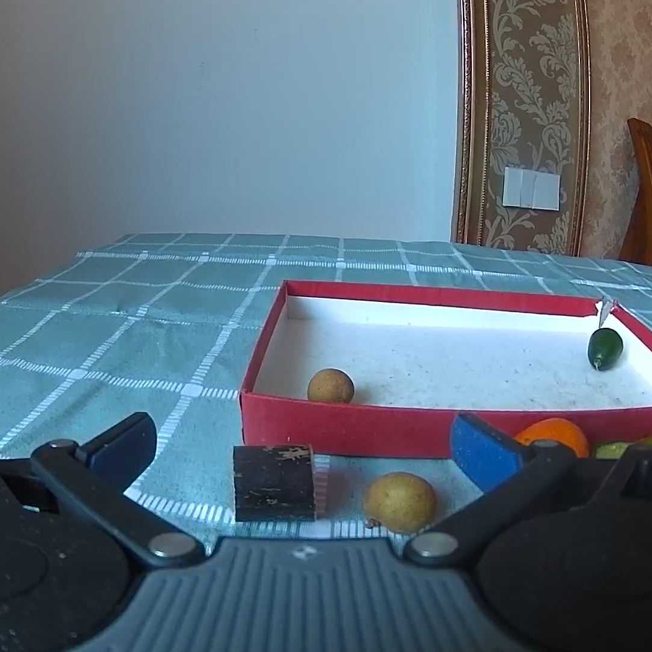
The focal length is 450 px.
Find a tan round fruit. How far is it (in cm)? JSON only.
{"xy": [332, 386], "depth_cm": 24.7}
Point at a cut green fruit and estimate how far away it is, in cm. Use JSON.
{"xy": [606, 346], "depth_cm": 29.8}
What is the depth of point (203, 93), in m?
0.808
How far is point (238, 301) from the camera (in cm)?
43.8
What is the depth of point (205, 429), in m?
0.244
